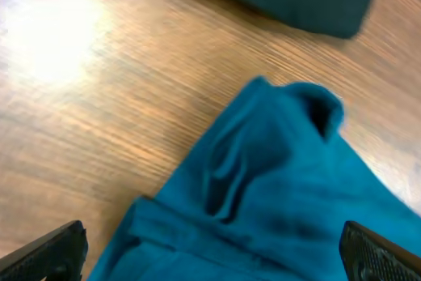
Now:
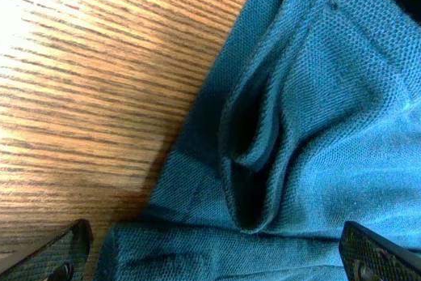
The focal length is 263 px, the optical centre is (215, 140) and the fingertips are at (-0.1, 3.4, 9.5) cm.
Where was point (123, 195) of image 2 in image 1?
[146, 183]
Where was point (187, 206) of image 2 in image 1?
[180, 199]
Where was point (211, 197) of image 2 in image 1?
[193, 197]
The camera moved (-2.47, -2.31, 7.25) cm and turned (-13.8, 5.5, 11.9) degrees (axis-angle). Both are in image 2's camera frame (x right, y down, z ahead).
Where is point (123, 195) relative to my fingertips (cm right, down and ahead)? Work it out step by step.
In image 1: (146, 183)
Lens distortion: small
Without the rotation = (146, 183) rotated by (13.8, -5.5, -11.9) degrees = (124, 136)
Shift in y = 136 - 195 = -59 px
Pixels from centre = 136 - 140 = -4 px
Depth = (focal length · move down - pixels from centre · move ahead) / shift = (263 · (-2.31) - (-4) · 7.25) / (-59) = (-607.53 - (-29)) / (-59) = -578.53 / (-59) = 9.8 cm
Right of the camera = (x - centre x) · depth / focal length = (123 - 215) · 9.8 / 263 = -3.4 cm
Down from the camera = (y - centre y) · depth / focal length = (195 - 140) · 9.8 / 263 = 2.0 cm
From the fingertips = (right, down, depth) - fingertips = (-3.4, 2.0, 9.8) - (-0.1, 3.4, 9.5) = (-3.3, -1.4, 0.3) cm
Between the fingers? maybe
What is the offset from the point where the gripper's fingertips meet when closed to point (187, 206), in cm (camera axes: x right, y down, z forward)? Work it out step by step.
In image 1: (180, 199)
Lens distortion: small
Without the rotation = (180, 199) rotated by (13.8, -5.5, -11.9) degrees = (162, 144)
Shift in y = 144 - 206 = -62 px
Pixels from centre = 144 - 140 = 4 px
Depth = (focal length · move down - pixels from centre · move ahead) / shift = (263 · (-2.31) - 4 · 7.25) / (-62) = (-607.53 - 29) / (-62) = -636.53 / (-62) = 10.3 cm
Right of the camera = (x - centre x) · depth / focal length = (187 - 215) · 10.3 / 263 = -1.1 cm
Down from the camera = (y - centre y) · depth / focal length = (206 - 140) · 10.3 / 263 = 2.6 cm
From the fingertips = (right, down, depth) - fingertips = (-1.1, 2.6, 10.3) - (-0.1, 3.4, 9.5) = (-1.0, -0.8, 0.8) cm
Between the fingers? maybe
